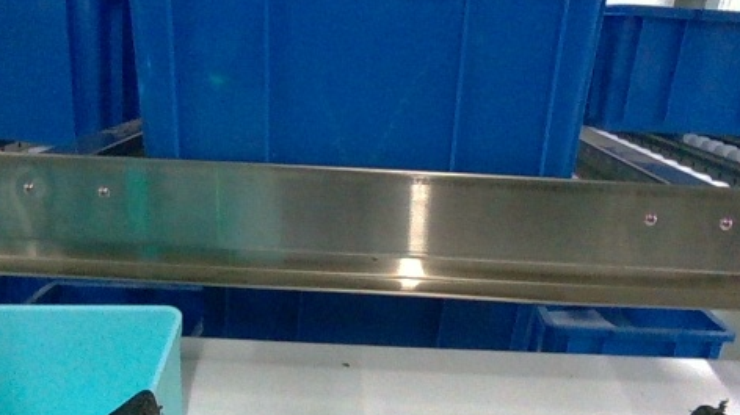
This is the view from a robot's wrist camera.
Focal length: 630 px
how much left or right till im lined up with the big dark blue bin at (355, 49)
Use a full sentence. The TCP must translate sideways to align with the big dark blue bin at (355, 49), by 2.3 cm to the left.
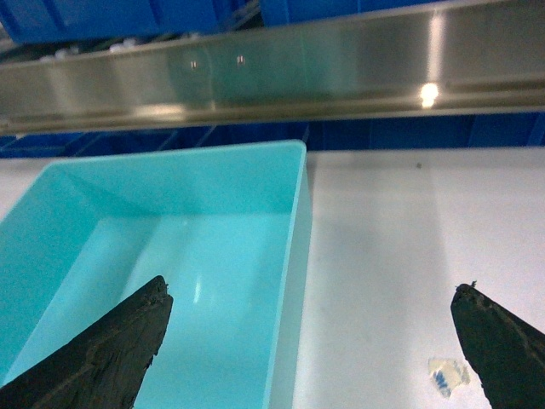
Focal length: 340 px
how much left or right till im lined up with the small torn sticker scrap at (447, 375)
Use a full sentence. The TCP must translate sideways to align with the small torn sticker scrap at (447, 375), by 12.2 cm to the right.
